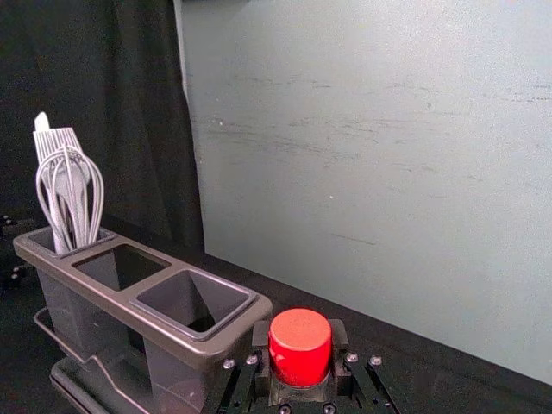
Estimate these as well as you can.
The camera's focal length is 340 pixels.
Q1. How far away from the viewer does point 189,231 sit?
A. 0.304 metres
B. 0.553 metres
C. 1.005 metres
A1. C

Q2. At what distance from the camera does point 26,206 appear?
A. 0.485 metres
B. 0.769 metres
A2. B

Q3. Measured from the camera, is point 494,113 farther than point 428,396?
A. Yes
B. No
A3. A

